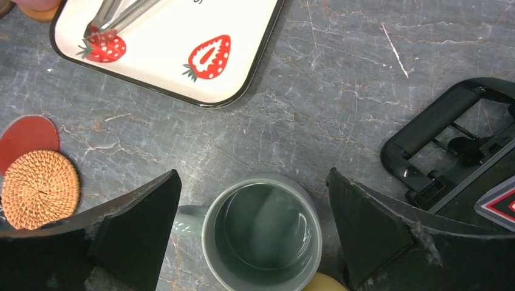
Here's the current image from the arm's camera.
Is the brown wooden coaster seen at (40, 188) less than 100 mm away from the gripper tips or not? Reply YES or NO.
NO.
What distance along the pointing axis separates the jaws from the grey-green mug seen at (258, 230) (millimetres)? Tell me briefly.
Estimated 23 mm.
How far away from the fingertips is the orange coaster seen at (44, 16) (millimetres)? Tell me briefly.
roughly 381 mm
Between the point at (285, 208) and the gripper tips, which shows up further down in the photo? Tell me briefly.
The point at (285, 208) is further down in the photo.
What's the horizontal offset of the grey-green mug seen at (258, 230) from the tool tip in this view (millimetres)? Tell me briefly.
4 mm right, approximately.
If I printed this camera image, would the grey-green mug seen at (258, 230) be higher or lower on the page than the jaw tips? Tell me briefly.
The grey-green mug seen at (258, 230) is lower in the camera image.
